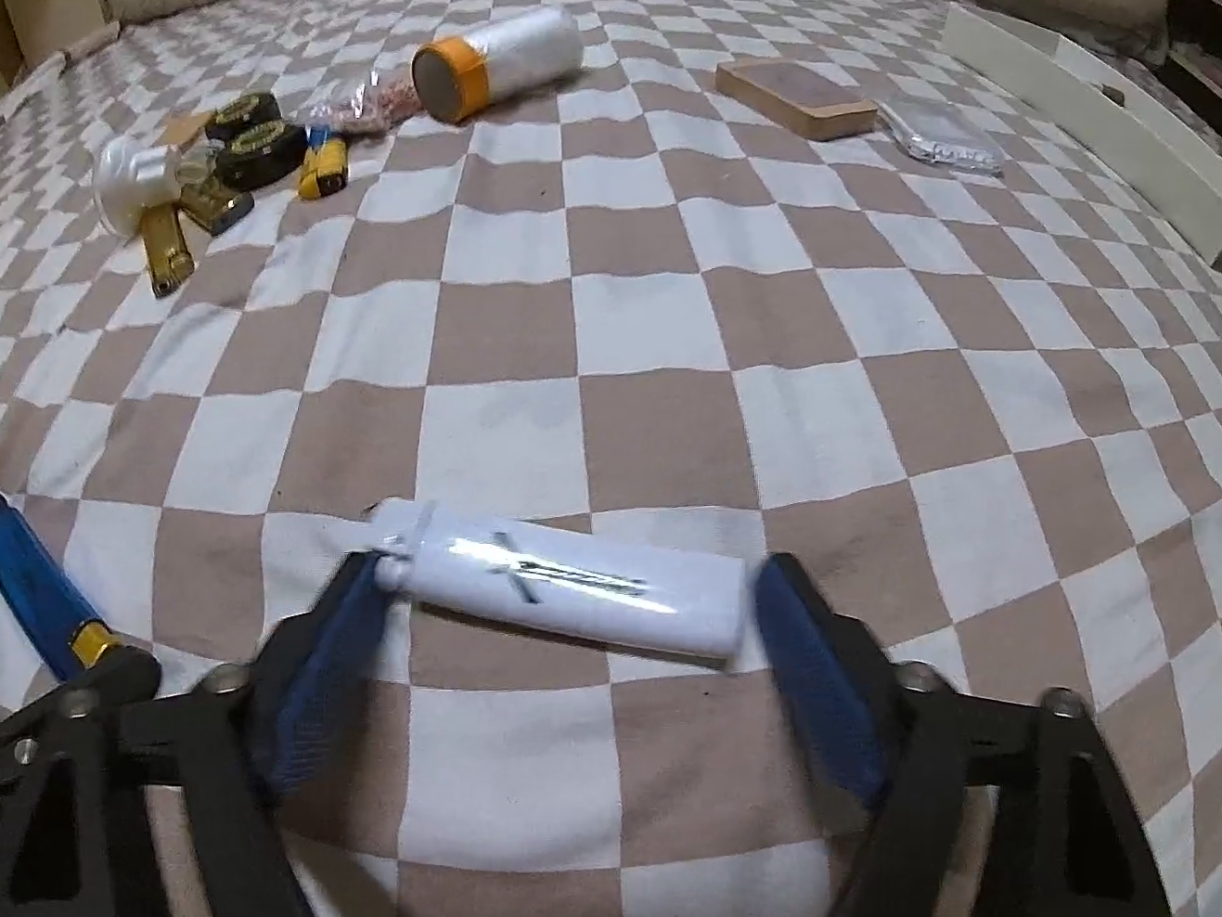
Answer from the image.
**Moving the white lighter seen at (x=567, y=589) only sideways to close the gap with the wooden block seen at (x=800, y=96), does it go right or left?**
right

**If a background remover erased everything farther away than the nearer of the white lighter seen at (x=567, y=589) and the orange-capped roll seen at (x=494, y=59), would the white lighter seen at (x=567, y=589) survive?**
yes

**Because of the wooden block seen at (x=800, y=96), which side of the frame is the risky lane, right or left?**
right

